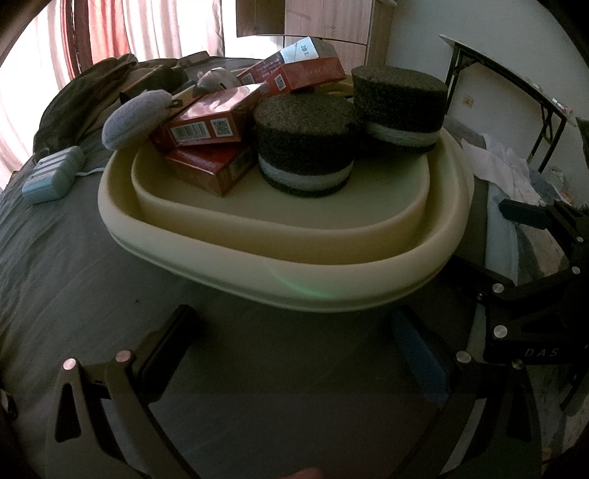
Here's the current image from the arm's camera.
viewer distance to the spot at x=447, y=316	109mm
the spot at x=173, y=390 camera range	84mm
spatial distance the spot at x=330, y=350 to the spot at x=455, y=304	87mm
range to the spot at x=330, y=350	102mm
